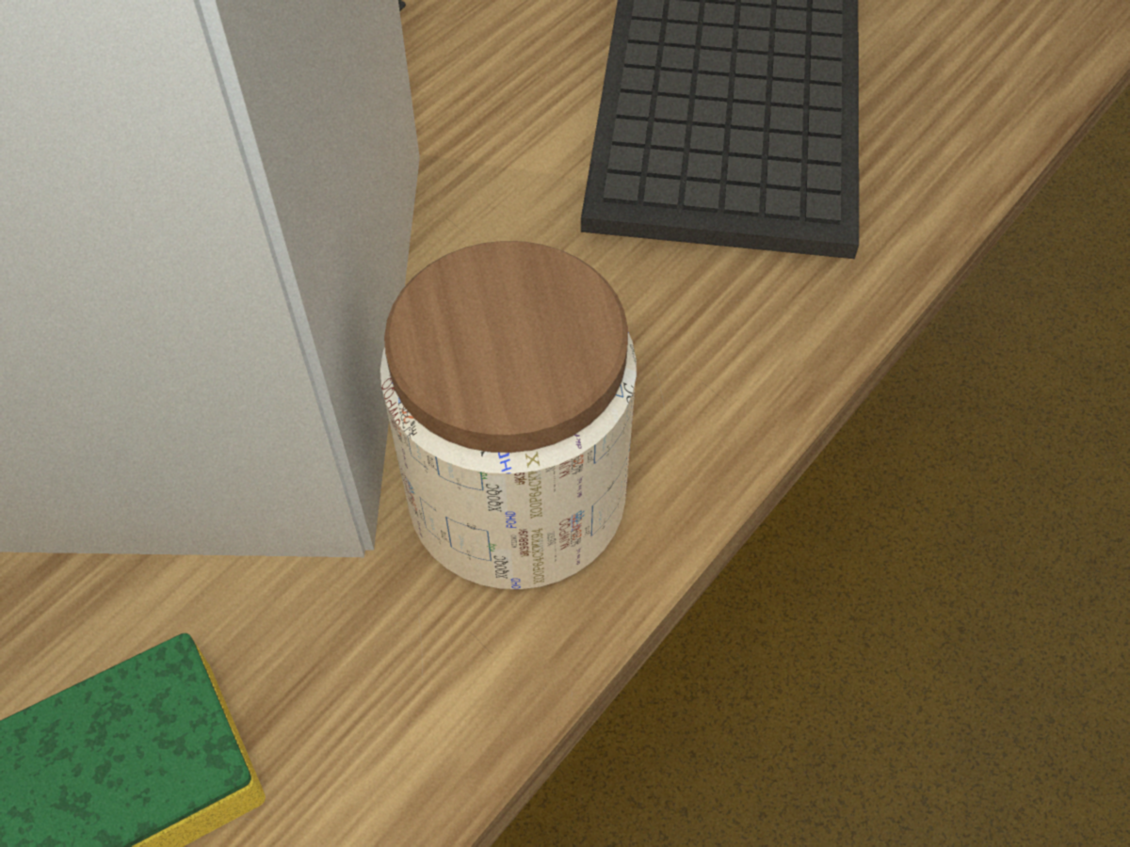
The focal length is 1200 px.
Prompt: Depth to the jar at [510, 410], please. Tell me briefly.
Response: Approximately 15.0 in.

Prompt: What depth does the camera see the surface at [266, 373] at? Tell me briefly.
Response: 14.8 in or so.

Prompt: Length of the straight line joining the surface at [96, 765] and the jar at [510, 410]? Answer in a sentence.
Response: I get 7.3 in.

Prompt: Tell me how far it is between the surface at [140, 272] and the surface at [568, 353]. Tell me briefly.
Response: Straight line: 5.3 in.

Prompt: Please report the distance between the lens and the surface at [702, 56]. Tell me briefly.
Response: Maybe 24.4 in.

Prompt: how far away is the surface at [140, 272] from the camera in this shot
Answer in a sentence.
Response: It's about 13.2 in away.

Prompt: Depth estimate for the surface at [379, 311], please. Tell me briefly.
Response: About 19.2 in from the camera.

